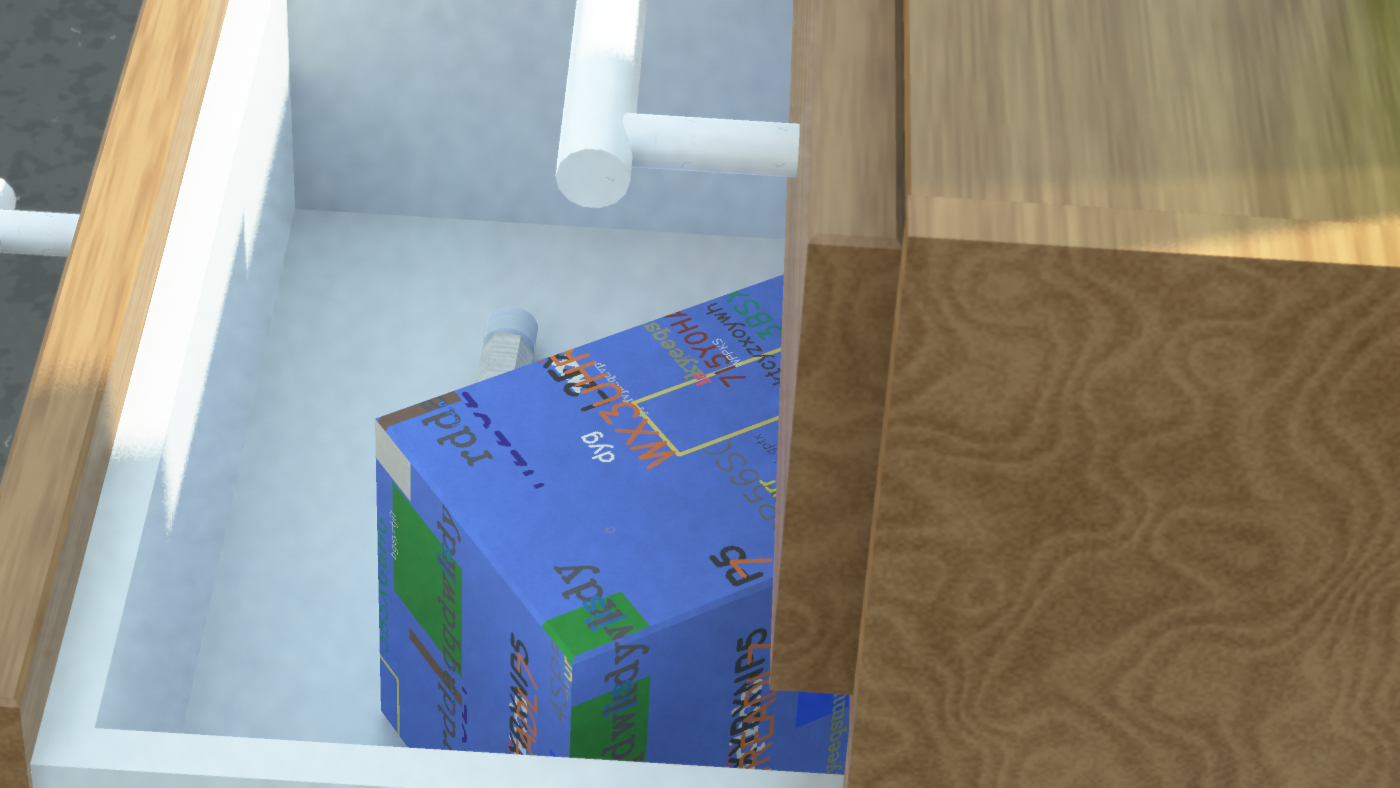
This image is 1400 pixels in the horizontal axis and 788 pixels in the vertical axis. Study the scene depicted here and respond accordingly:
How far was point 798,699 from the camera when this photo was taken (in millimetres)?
545

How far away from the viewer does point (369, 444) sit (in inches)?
25.47

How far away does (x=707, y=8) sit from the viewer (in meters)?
0.665

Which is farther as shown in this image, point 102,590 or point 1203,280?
point 102,590

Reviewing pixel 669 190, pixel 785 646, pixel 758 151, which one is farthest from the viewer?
pixel 669 190

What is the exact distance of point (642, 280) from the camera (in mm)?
689

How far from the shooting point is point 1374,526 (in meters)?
0.433

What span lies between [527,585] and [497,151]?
0.618 ft

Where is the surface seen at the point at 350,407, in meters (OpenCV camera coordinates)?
(-0.068, 0.003, 0.655)

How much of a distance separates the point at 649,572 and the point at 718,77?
0.584 ft

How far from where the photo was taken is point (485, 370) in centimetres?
65.2

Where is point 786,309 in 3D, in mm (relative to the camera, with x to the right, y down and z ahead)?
(13, -13, 512)

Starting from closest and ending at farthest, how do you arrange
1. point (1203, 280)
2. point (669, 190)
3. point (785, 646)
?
1. point (1203, 280)
2. point (785, 646)
3. point (669, 190)

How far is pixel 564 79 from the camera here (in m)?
0.677

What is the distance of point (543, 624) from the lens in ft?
1.685

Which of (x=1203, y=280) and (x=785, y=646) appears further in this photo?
(x=785, y=646)

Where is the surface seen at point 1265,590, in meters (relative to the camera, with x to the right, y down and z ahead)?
(0.074, 0.026, 0.441)

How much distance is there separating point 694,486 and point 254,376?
5.71 inches

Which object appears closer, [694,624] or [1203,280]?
[1203,280]

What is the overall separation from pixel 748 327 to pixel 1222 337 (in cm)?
16.6

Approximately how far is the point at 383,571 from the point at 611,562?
0.059m

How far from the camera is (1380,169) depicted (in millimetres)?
421

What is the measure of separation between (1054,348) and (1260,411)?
0.028 meters
